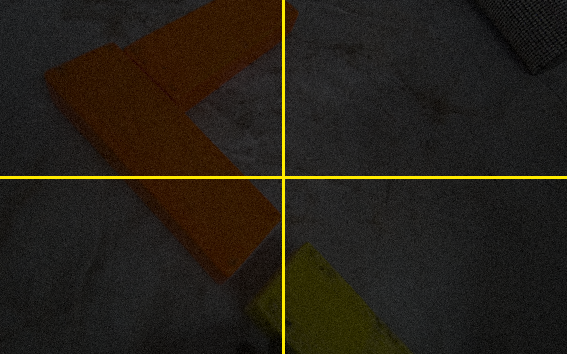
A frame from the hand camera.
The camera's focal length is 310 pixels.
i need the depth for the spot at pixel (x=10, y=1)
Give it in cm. 11.8 cm
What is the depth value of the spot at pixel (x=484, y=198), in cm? 17.9 cm
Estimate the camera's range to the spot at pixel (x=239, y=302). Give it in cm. 10.5 cm
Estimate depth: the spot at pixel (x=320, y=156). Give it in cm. 14.7 cm
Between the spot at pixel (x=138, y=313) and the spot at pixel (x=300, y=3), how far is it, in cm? 18.0 cm
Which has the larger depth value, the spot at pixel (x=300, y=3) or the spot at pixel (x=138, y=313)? The spot at pixel (x=300, y=3)
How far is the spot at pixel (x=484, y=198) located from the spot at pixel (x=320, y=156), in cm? 9.7 cm
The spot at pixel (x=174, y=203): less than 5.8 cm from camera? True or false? False
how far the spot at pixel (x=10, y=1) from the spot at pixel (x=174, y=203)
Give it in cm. 11.1 cm
